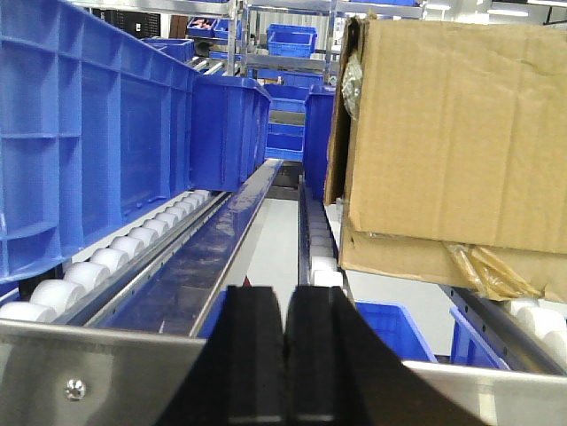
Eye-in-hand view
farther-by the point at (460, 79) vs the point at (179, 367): 0.102 m.
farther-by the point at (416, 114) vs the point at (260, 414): 0.254 m.
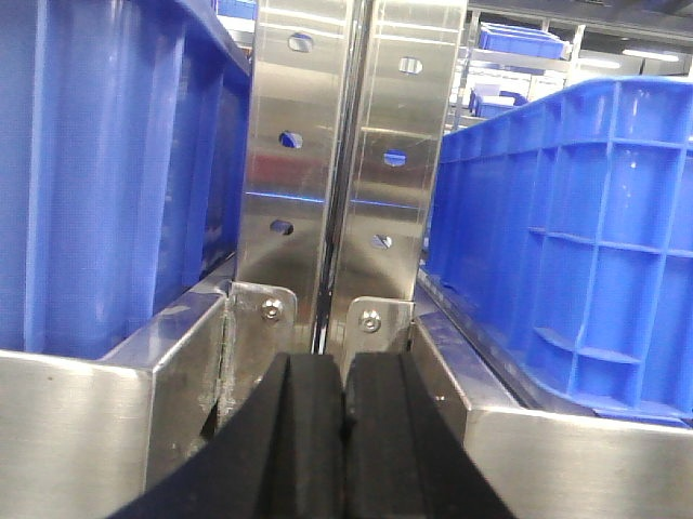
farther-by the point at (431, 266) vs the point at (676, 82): 0.356 m.
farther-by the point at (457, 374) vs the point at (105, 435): 0.048 m.
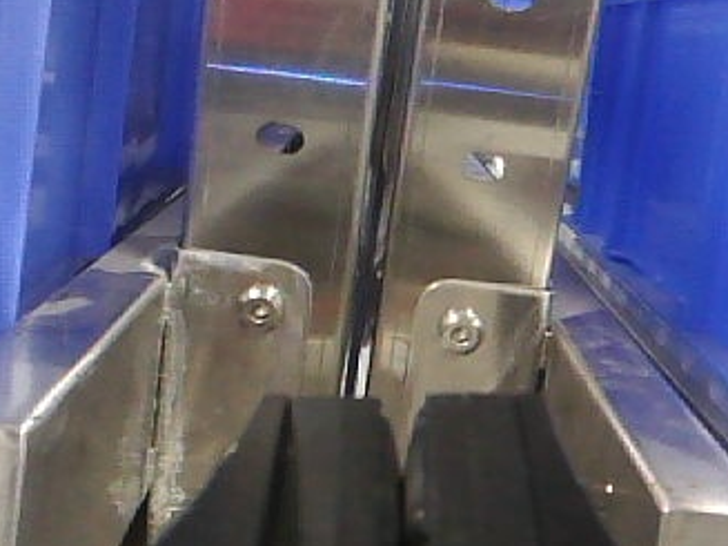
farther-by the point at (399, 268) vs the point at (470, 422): 0.229 m.
